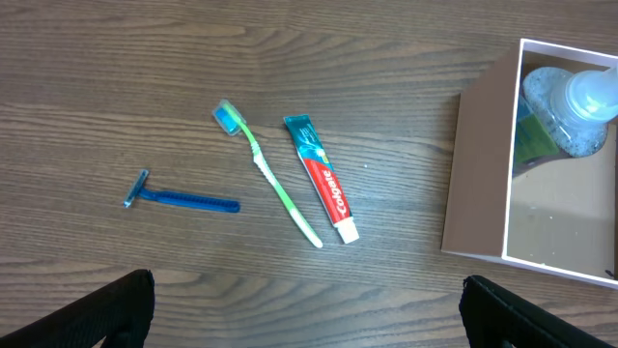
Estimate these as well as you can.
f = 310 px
To move the box at [531, 221] off the picture by the shortest route, should it be slid right or left? Answer: Right
Where would the box at [531, 221] land, bottom or top, once the image is given a quarter-turn clockwise? Answer: Bottom
